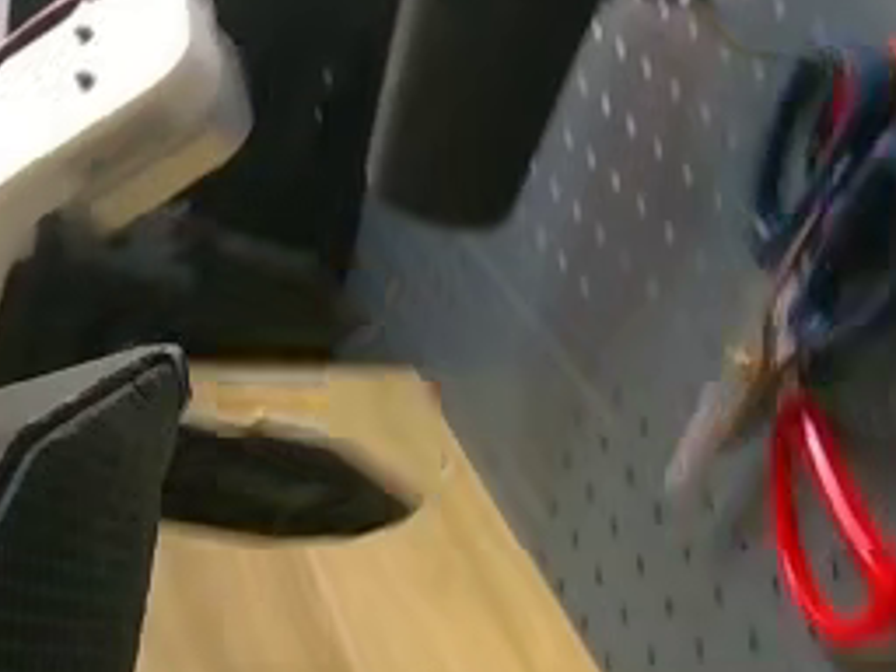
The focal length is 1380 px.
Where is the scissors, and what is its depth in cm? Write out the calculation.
Pixel: (876, 127)
Edges: (785, 582), (855, 51)
Size in pixels = sqrt((855 - 785)^2 + (582 - 51)^2) = 536 px
Physical size: about 16.1 cm
Distance = focal length * physical size / size in pixels = 1380 * 16.1 / 536 = 41.5 cm
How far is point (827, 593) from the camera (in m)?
0.41
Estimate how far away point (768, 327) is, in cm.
43.6
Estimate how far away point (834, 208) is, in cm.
39.4
